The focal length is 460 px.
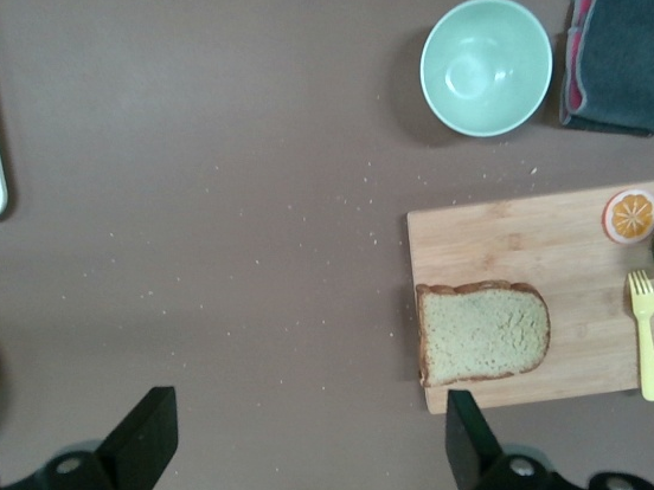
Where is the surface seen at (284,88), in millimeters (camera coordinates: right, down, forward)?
(-43, -161, 468)

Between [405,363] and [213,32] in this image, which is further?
[405,363]

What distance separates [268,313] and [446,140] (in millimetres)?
272

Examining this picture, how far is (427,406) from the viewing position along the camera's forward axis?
54.5cm

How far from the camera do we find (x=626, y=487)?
0.092 meters

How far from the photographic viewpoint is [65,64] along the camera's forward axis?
472 millimetres

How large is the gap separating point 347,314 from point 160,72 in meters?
0.324

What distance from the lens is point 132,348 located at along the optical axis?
0.542 meters

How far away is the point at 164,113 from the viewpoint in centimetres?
47.9

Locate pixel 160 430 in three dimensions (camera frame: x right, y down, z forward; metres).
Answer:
(-0.050, 0.056, 0.140)

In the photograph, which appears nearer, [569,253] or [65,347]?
[569,253]

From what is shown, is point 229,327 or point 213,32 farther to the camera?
point 229,327

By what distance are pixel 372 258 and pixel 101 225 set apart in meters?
0.299

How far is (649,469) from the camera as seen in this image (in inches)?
21.63

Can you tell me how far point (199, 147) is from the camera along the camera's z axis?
0.485 metres

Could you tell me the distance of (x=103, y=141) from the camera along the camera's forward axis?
19.23 inches

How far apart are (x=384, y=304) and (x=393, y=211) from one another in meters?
0.107

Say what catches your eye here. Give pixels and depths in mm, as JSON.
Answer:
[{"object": "yellow fork", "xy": [643, 333], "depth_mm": 493}, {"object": "board", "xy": [533, 244], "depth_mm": 481}, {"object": "orange slice", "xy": [632, 216], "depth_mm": 465}]
